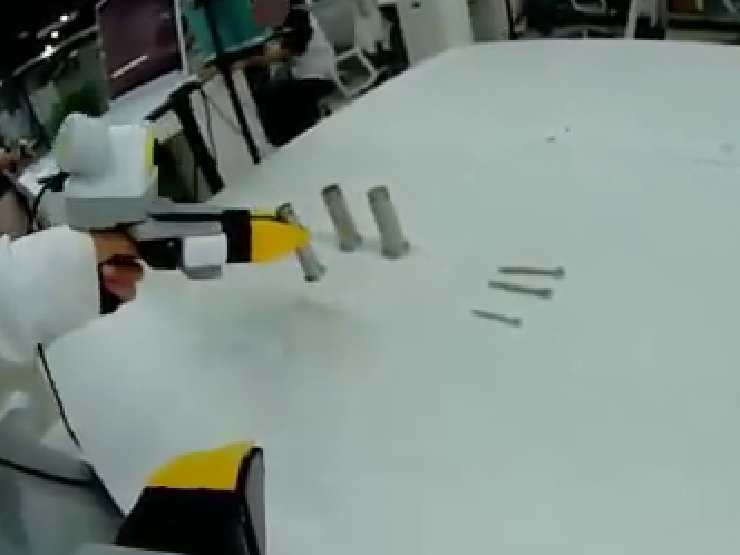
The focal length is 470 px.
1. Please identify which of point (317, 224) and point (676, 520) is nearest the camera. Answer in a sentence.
Comparing how far point (317, 224) and point (676, 520) are from the camera, the nearer is point (676, 520).
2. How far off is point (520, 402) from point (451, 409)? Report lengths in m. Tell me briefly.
The distance of point (451, 409) from point (520, 402) is about 0.044 m.
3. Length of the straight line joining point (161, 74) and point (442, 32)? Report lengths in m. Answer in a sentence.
In the real scene, point (161, 74) and point (442, 32) are separated by 3.086 m, point to point.
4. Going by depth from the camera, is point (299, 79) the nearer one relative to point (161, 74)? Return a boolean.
False
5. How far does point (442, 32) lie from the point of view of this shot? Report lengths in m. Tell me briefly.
The camera sees point (442, 32) at a depth of 3.264 m.
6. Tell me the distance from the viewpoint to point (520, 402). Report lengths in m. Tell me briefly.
The distance between the lens and point (520, 402) is 0.272 m.
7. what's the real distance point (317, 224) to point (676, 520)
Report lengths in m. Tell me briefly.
The estimated distance from point (676, 520) to point (317, 224) is 0.456 m.
